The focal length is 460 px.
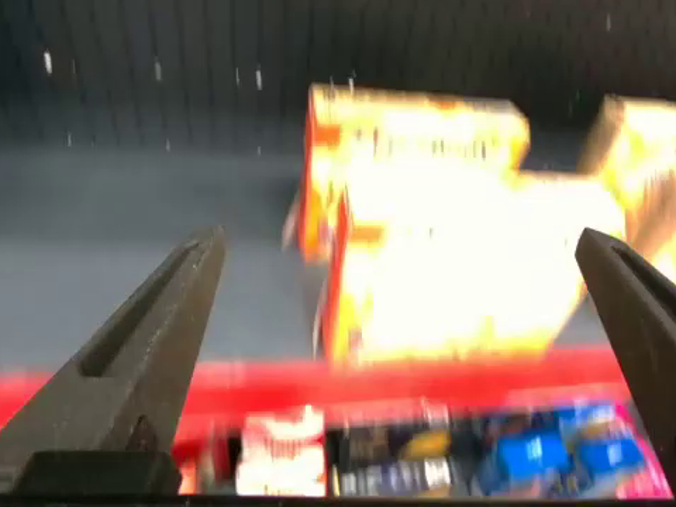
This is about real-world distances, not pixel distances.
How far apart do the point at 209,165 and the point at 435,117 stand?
0.259m

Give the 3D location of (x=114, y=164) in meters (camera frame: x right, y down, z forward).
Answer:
(-0.222, -0.090, 0.476)

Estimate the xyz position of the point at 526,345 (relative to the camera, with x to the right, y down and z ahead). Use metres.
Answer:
(0.142, 0.070, 0.337)

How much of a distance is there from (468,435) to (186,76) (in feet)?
2.184

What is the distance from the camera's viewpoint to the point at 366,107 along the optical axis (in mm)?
346

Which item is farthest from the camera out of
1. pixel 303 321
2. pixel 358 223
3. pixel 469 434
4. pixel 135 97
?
pixel 469 434

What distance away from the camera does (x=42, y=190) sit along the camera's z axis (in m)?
0.436

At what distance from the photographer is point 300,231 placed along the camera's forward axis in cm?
41.3

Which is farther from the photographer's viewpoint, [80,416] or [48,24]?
[48,24]

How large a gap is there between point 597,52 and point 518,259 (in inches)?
14.02

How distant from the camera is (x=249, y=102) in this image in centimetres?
48.9

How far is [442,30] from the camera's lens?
45.9 cm

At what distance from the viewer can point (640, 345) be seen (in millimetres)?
90

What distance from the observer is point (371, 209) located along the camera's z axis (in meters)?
0.247

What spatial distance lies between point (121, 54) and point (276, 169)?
0.179 metres

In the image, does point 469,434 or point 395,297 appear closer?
point 395,297

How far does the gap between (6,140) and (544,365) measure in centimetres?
55.0

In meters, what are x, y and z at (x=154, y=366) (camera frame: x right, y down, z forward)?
(-0.032, 0.020, 0.083)

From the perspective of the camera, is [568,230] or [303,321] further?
[303,321]

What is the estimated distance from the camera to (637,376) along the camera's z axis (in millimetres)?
91

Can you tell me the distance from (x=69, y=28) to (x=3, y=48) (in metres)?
0.064

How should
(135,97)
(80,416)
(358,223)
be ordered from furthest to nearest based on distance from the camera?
1. (135,97)
2. (358,223)
3. (80,416)

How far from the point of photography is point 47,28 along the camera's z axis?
1.417 ft
